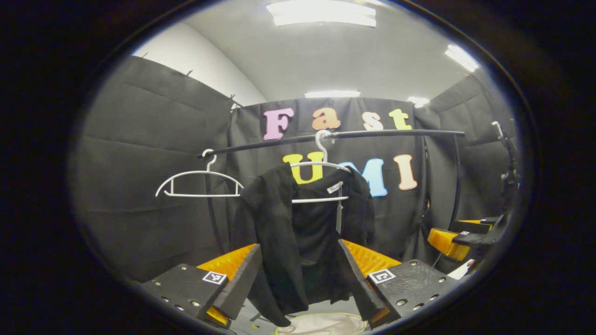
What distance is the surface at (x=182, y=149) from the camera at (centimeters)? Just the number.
83.5
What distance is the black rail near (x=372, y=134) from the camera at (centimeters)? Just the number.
34.1
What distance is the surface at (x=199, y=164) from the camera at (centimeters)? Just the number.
97.3
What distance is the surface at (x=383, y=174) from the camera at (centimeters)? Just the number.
95.9
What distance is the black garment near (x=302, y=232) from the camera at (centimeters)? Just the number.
36.5
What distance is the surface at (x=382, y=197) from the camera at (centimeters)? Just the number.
93.0
